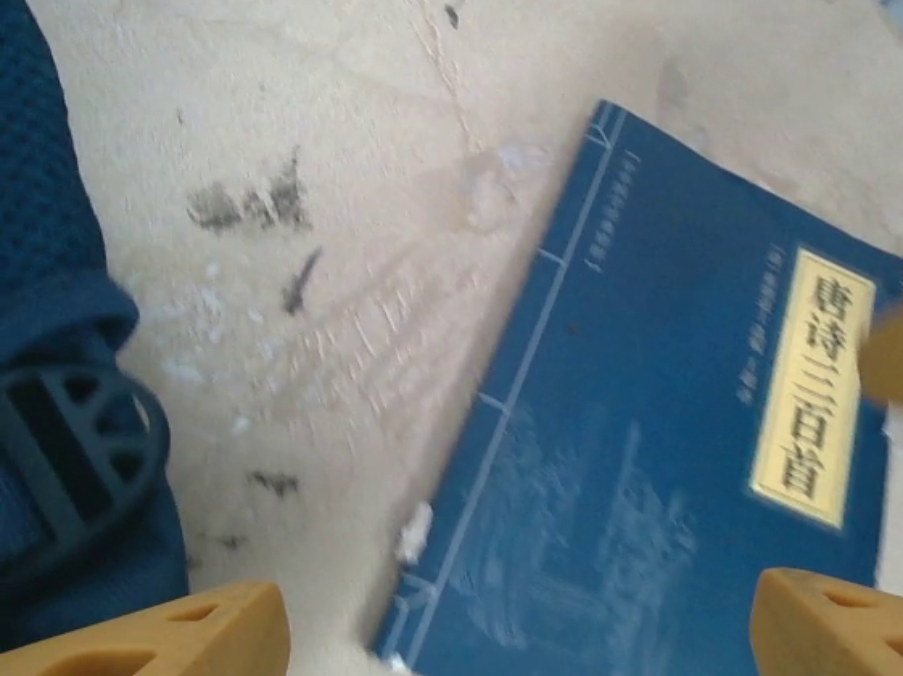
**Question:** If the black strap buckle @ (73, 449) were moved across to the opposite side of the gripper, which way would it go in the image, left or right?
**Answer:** right

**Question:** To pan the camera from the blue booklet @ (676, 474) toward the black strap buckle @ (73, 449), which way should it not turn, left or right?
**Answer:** right

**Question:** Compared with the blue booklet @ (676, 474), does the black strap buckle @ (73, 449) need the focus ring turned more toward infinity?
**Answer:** no

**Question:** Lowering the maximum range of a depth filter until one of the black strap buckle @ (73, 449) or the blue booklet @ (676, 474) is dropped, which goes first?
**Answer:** the blue booklet

